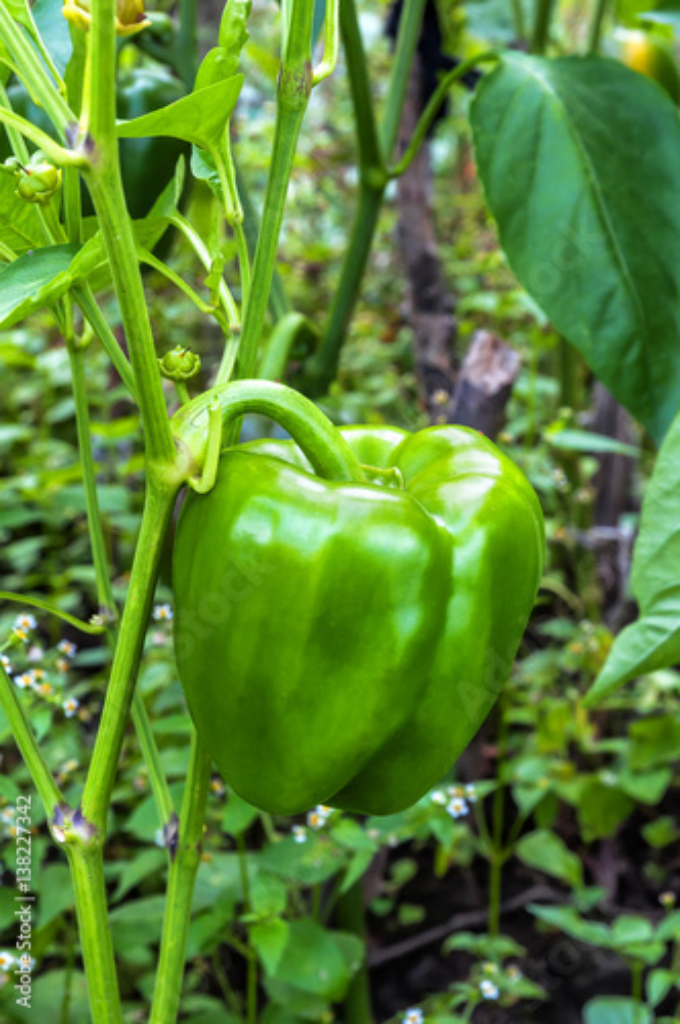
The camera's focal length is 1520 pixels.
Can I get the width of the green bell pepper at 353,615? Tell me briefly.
I'd say 9.0 centimeters.
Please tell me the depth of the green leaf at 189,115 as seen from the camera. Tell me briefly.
I'd estimate 36.1 centimeters.
